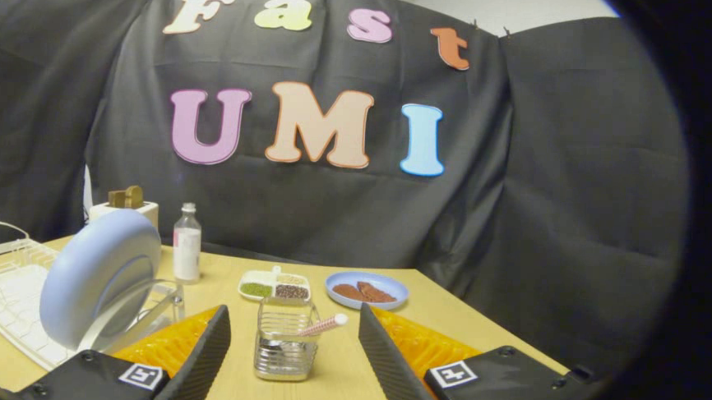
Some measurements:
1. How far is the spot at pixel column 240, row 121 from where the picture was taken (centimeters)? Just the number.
84.3
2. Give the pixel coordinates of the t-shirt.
Not in this picture.
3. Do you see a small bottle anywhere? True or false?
True.
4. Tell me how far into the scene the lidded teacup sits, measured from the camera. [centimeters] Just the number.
Not found.
